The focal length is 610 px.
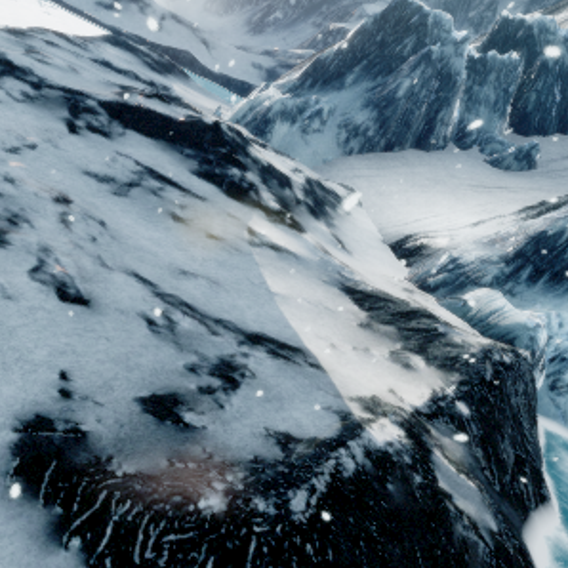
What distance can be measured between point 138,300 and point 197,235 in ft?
13.7

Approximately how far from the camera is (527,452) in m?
10.1

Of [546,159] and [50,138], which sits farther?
[546,159]

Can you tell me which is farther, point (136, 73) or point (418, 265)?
point (136, 73)

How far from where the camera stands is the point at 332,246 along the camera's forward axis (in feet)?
51.7

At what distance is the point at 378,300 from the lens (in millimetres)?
12264

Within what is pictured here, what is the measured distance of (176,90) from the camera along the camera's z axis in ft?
89.6

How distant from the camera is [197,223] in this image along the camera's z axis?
480 inches

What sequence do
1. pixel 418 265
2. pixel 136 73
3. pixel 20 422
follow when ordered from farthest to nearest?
pixel 136 73, pixel 418 265, pixel 20 422

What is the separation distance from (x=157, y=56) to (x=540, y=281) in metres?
21.4

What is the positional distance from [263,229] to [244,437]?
805 cm

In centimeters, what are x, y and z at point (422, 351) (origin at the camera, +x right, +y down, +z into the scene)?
(224, 118, 1057)

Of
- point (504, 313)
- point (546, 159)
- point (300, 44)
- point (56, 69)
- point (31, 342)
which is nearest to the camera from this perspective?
point (31, 342)

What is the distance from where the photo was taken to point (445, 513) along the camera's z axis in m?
6.73

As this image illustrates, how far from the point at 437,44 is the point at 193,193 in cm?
1874

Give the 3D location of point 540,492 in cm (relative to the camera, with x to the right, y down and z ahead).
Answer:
(388, 326, 977)

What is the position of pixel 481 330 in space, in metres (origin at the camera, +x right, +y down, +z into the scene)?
(4.22, 1.10, 14.07)

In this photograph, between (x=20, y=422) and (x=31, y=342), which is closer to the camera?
(x=20, y=422)

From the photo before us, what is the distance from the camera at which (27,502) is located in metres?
4.45

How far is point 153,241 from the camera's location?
1066 cm

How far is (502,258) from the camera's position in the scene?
1731 cm

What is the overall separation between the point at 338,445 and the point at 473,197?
18480 mm

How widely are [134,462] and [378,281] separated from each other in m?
10.1
